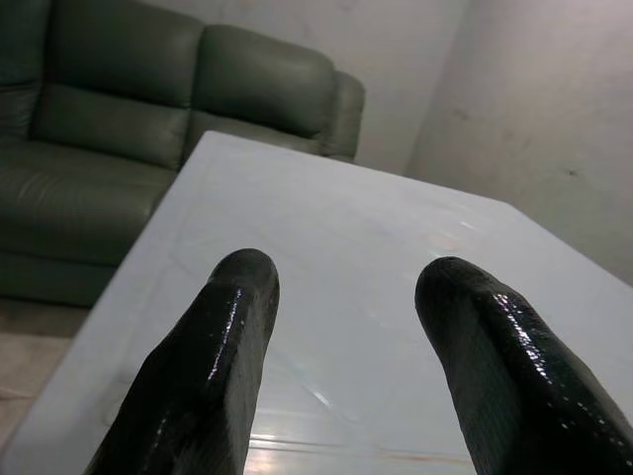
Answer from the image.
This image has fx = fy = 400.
depth separation the point at (154, 375) to the point at (93, 205): 0.988 m
depth separation the point at (126, 306) to the point at (318, 239): 0.209 m
depth separation the point at (489, 327) to the point at (315, 361): 0.213 m
depth at the point at (479, 209): 0.859 m
